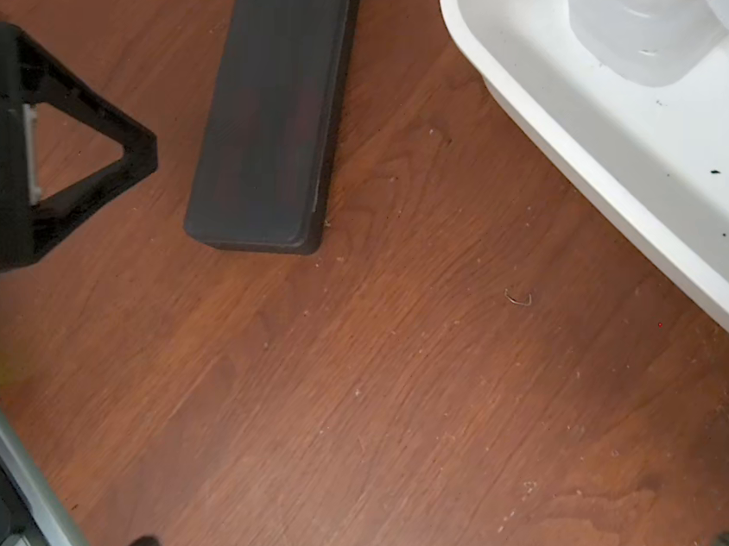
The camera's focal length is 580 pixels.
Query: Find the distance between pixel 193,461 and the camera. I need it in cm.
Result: The camera is 31.4 cm from pixel 193,461.
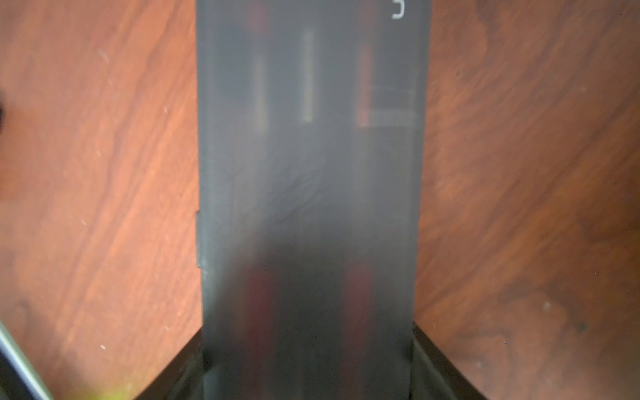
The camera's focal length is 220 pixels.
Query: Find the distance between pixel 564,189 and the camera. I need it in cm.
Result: The camera is 8.1 cm from pixel 564,189.
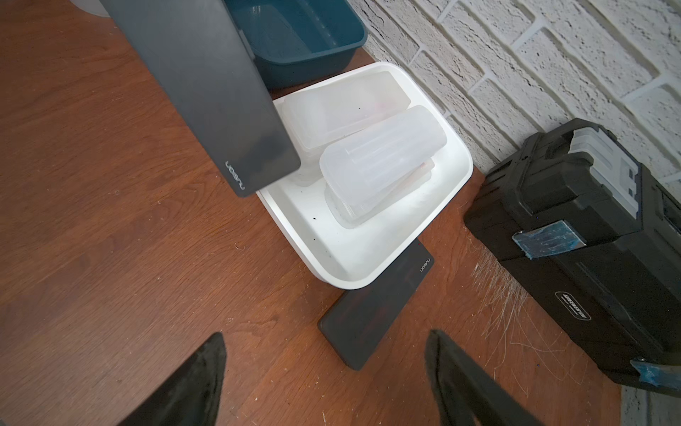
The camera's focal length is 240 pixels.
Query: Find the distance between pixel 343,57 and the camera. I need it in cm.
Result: The camera is 42.7 cm from pixel 343,57.
